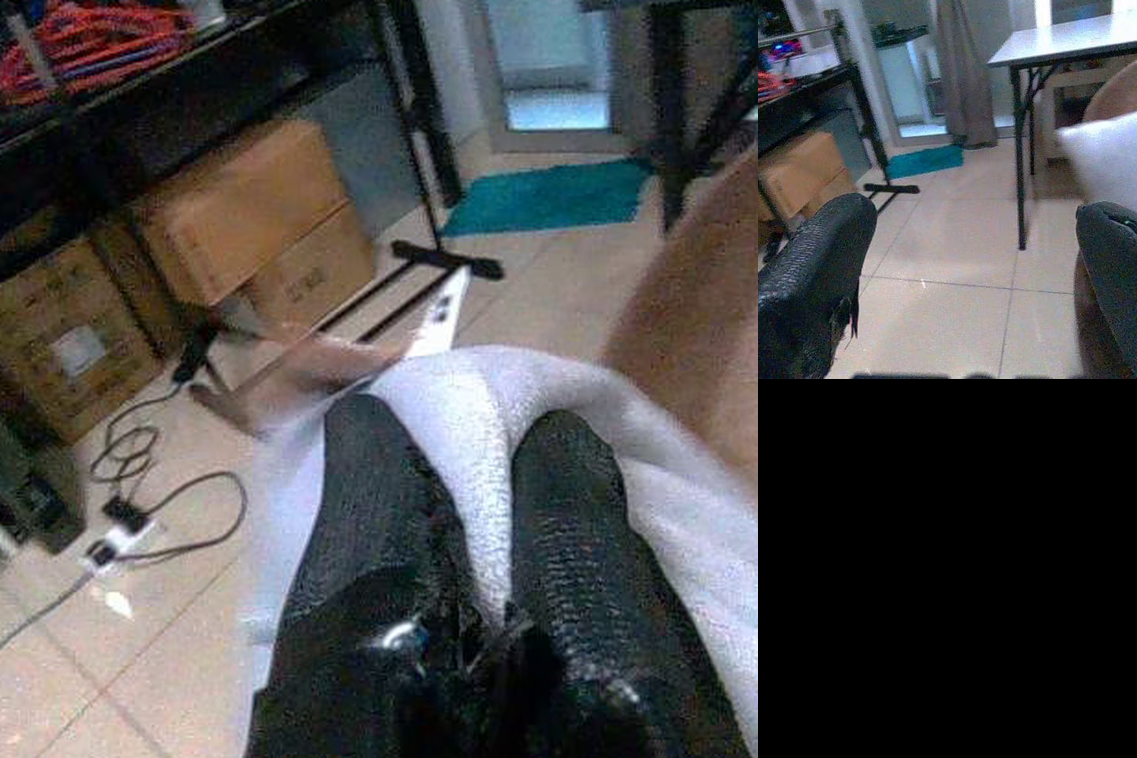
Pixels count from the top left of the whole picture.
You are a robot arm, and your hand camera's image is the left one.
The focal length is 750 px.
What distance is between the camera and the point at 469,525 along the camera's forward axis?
0.066m

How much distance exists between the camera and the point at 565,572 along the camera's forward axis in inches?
2.42

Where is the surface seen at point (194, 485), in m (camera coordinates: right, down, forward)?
(-0.350, 0.204, 1.445)

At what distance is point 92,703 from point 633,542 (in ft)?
4.128

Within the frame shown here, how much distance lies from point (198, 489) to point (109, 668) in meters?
0.356

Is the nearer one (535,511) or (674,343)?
(535,511)

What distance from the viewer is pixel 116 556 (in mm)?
1318

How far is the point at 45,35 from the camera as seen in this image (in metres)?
1.173

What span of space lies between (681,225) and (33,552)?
1.385 m

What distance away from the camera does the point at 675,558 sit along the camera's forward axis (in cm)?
9.1

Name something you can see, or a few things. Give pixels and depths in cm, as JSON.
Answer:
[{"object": "pale fabric", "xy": [698, 554], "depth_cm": 9.3}]

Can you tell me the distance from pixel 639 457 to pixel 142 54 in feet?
4.208

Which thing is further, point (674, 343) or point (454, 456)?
point (674, 343)

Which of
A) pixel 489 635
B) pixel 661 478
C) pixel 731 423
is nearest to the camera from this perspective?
pixel 489 635

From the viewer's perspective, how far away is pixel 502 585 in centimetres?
6.3

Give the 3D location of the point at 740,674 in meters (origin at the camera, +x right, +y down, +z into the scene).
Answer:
(0.040, 0.033, 0.083)

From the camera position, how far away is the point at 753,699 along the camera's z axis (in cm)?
8.1

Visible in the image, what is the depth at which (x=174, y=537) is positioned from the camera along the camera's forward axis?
4.456 ft
